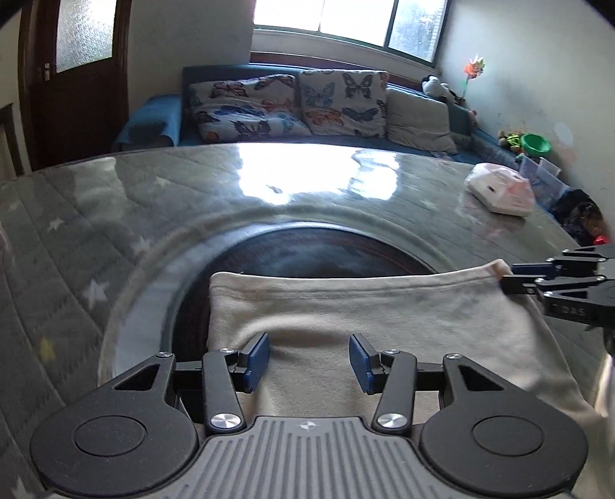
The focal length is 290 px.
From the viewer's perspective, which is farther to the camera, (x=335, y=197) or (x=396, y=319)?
(x=335, y=197)

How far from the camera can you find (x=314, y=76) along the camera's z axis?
1.405 m

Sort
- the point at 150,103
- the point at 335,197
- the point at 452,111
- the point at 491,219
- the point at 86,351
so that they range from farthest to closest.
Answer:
1. the point at 452,111
2. the point at 150,103
3. the point at 491,219
4. the point at 335,197
5. the point at 86,351

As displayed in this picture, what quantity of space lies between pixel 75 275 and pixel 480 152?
257.2 cm

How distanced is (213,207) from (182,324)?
13.7 cm

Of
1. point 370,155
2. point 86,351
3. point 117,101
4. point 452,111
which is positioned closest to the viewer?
point 86,351

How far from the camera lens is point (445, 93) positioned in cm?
181.0

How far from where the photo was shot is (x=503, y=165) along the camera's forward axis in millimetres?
1734

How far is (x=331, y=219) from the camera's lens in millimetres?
285

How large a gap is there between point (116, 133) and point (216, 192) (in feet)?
5.932

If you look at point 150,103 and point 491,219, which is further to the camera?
point 150,103

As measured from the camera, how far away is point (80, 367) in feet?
0.423

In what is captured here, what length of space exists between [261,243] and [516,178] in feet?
1.410

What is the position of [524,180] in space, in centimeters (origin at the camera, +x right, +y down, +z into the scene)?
(37.2, -15.7, 37.5)

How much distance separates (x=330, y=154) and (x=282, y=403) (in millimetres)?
378

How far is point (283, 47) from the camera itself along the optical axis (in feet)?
5.810

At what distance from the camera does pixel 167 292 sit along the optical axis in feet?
0.617

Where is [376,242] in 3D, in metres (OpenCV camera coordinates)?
(0.064, -0.027, 0.270)

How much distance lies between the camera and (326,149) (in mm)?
431

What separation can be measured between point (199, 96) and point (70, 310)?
151.3cm

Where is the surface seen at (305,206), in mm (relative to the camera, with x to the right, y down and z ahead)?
(-4, -67, 295)

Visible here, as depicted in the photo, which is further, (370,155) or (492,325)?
(370,155)

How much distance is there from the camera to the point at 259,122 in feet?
4.209
